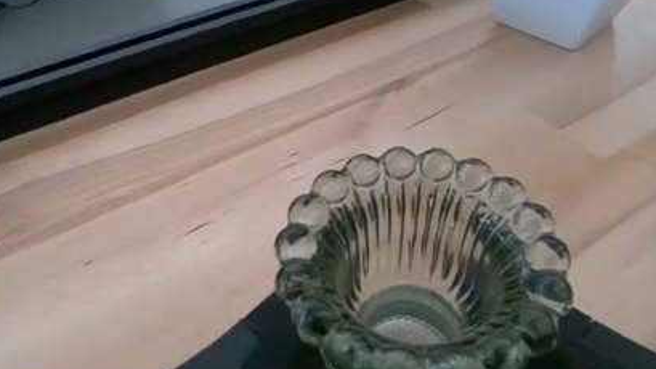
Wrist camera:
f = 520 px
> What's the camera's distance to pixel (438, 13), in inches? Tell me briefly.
Pixel (438, 13) lies at roughly 10.8 inches from the camera.
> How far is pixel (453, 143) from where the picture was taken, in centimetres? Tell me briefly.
The estimated depth of pixel (453, 143) from the camera is 20.3 centimetres.
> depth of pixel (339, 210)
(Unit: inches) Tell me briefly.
Measured from the camera, pixel (339, 210) is 3.3 inches away.
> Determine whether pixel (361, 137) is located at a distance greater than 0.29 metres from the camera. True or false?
False.
